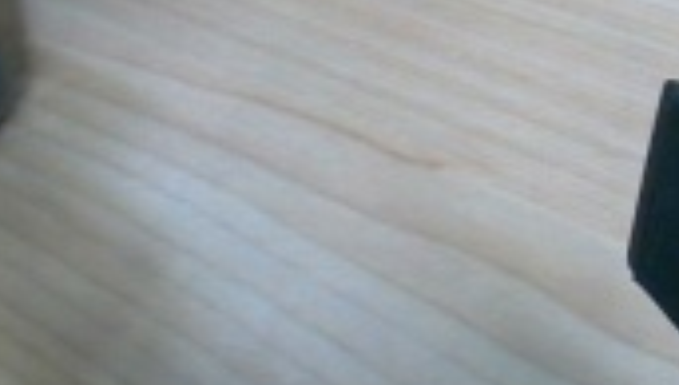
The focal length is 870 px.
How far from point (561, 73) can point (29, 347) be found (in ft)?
0.401

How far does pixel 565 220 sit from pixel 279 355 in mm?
60

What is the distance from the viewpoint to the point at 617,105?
0.188 meters

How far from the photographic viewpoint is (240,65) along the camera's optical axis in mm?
187

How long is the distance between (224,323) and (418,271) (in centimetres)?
3.7

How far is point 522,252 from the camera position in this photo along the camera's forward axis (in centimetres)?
16.8

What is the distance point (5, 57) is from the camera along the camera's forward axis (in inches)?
6.68

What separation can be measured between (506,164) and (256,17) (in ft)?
0.210

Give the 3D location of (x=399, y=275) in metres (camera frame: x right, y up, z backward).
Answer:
(0.010, -0.015, -0.163)

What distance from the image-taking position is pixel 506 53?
7.65 inches

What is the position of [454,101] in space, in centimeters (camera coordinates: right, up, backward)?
(2.4, 2.0, -18.6)

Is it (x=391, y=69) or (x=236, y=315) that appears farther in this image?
(x=391, y=69)

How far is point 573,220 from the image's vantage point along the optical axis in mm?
172

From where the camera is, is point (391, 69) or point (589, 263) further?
point (391, 69)

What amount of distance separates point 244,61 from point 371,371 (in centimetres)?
7.3

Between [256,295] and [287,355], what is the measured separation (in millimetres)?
12

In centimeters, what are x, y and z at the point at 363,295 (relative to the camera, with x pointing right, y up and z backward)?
(0.4, -1.8, -16.0)

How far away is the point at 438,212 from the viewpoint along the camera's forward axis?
0.171m

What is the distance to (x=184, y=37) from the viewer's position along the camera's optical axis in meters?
0.191

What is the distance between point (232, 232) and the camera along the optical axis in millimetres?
164
